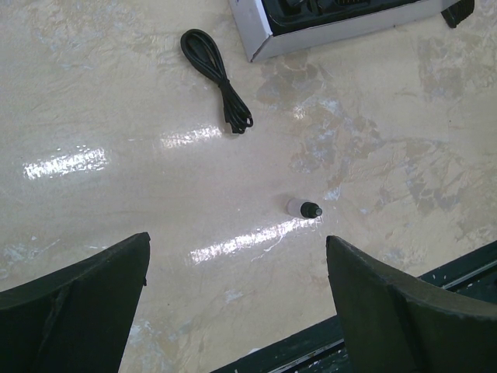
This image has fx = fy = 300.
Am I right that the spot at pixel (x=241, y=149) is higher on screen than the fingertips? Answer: yes
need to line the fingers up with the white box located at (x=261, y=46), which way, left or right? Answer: right
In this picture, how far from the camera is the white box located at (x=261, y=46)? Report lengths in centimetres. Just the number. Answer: 28.1
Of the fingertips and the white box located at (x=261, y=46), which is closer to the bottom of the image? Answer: the fingertips
